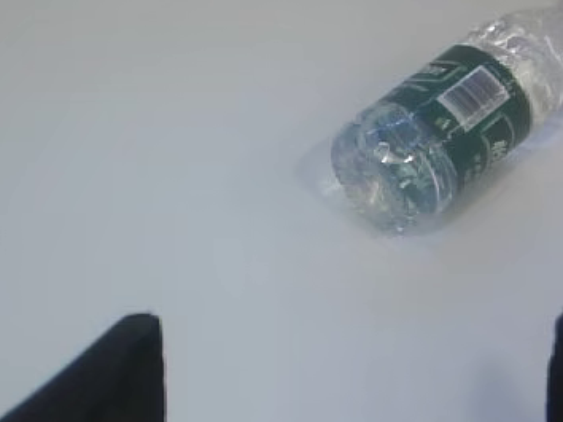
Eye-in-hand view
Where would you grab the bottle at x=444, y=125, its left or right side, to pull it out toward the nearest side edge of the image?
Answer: right
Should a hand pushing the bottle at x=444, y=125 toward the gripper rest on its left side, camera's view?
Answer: no
